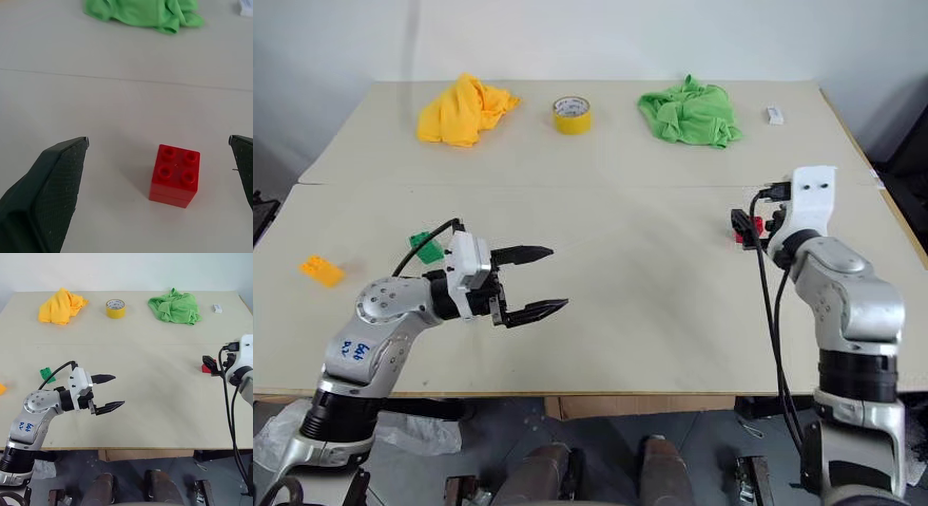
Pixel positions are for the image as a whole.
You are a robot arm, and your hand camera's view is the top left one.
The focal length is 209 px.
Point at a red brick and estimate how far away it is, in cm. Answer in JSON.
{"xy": [175, 176], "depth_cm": 15.3}
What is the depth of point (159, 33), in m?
0.361
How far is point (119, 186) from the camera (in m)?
0.179
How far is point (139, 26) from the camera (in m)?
0.369
